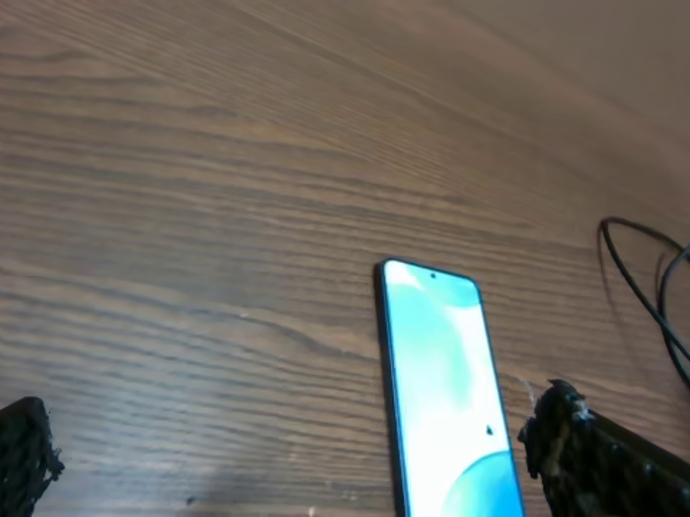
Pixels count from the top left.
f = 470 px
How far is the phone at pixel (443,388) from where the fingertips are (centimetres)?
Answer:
17.8 cm.
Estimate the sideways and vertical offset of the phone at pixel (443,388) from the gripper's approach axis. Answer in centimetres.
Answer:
8.7 cm right, 9.7 cm down.
